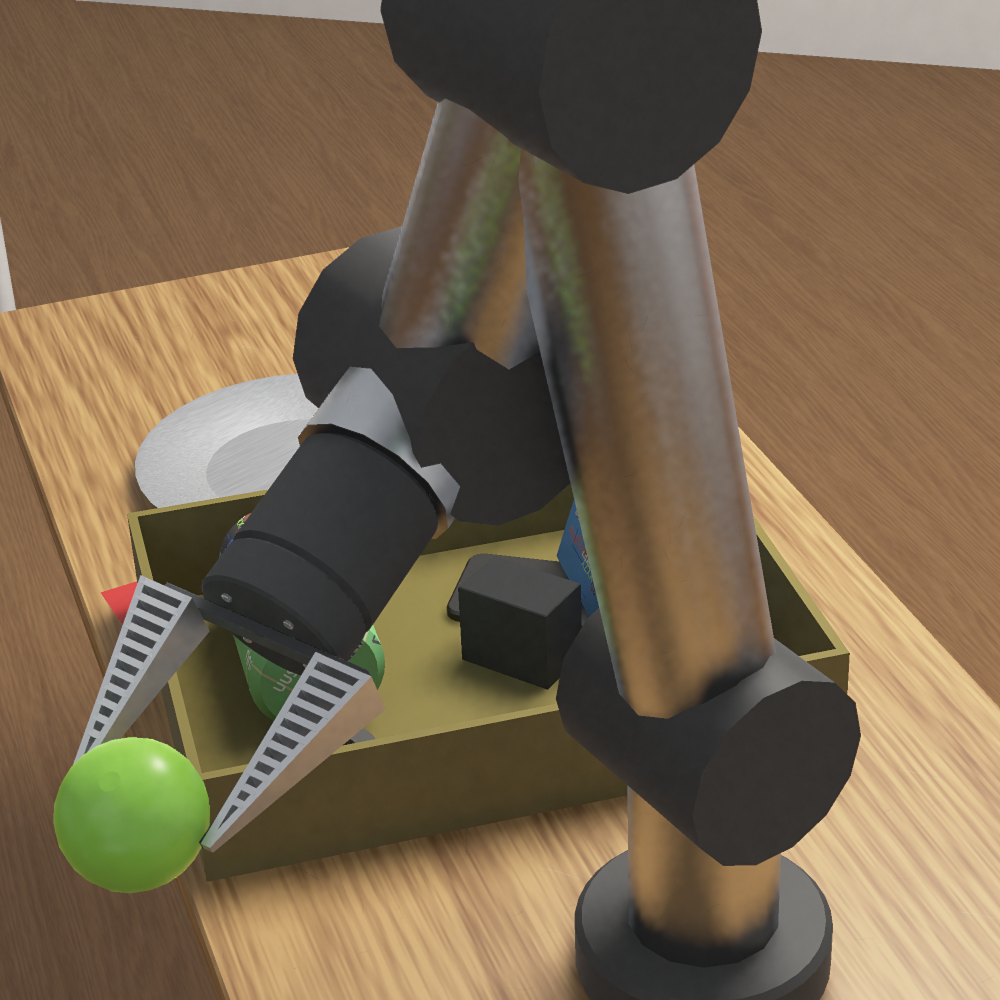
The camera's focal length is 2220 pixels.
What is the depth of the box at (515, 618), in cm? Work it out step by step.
Physical size ≈ 7.1 cm
Edges: (498, 671), (532, 568)
Size in the image = √((532 - 498)² + (671 - 568)²) = 108 px
Distance = focal length × physical size / size in the image = 2220 × 7.1 / 108 = 145.9 cm
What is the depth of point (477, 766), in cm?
131.1
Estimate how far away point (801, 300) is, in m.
3.253
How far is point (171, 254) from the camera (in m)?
3.465
